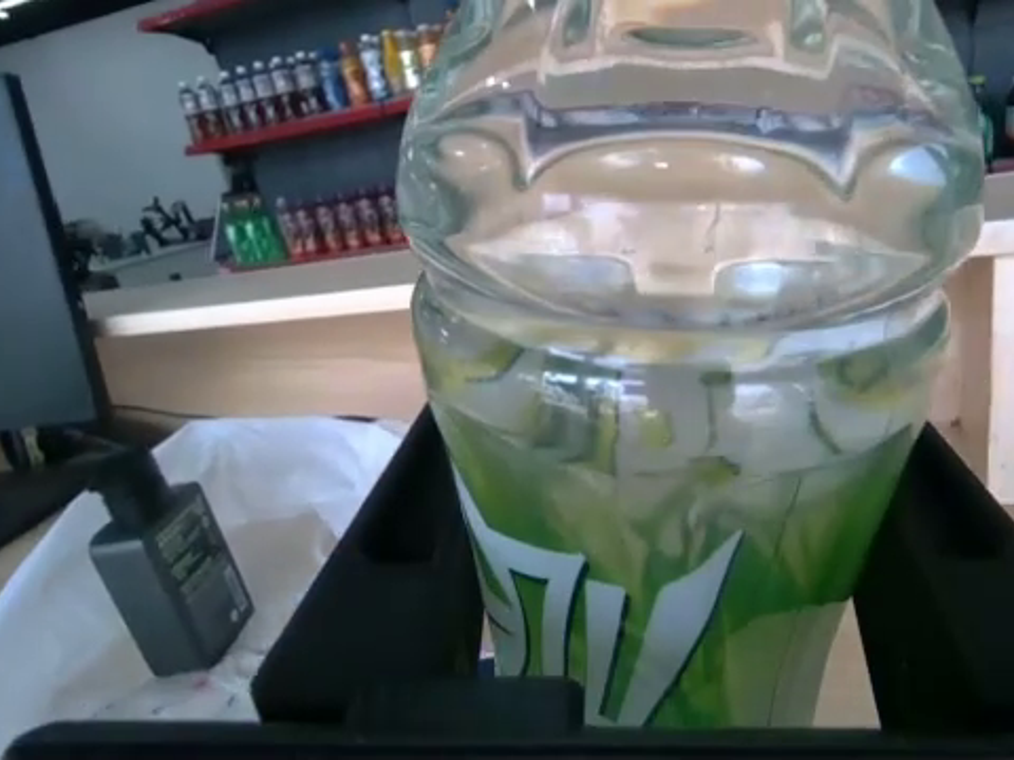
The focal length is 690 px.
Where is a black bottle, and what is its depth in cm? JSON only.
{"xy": [163, 562], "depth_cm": 37.4}
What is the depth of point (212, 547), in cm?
41.9
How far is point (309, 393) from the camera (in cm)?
68.2
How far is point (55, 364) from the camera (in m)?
0.560
